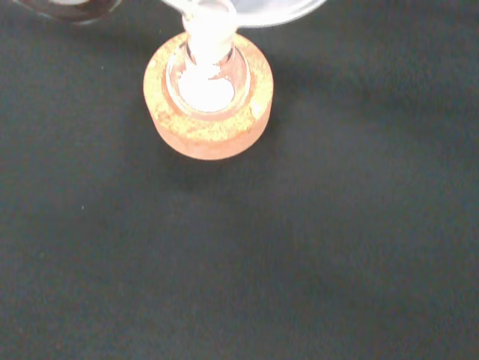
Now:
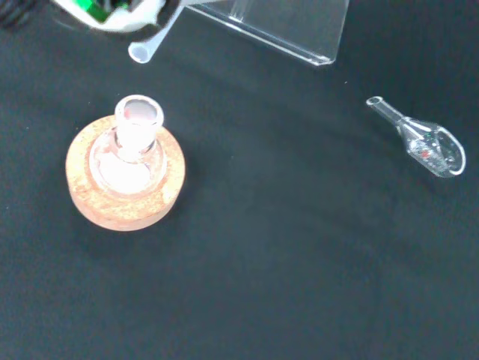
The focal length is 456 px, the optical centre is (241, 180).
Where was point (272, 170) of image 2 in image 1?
[375, 71]
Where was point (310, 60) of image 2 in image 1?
out of view
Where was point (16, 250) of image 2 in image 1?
[111, 190]
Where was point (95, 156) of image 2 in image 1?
[171, 78]
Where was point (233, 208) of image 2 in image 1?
[334, 120]
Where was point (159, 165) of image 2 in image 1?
[242, 77]
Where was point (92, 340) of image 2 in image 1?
[200, 275]
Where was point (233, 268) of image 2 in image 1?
[344, 187]
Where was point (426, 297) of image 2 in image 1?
out of view
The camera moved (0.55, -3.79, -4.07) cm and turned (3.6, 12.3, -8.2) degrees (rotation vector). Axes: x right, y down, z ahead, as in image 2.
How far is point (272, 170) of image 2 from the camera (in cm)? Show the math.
Same point in image 1: (375, 71)
Lens distortion: small
With the camera's turn undone = (375, 71) rotated by (-3.6, -12.3, 8.2) degrees = (284, 117)
Disparity in y = 117 - 170 = -53 px
Pixels from centre = 117 - 180 = -63 px
Depth = (focal length * move down - pixels from centre * move ahead) / disparity = (456 * (-3.79) - (-63) * (-4.07)) / (-53) = (-1728.24 - 256.41) / (-53) = -1984.65 / (-53) = 37.4 cm
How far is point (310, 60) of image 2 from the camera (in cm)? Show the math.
Same point in image 1: out of view, so can't triangulate
Depth by eye: about 43.4 cm
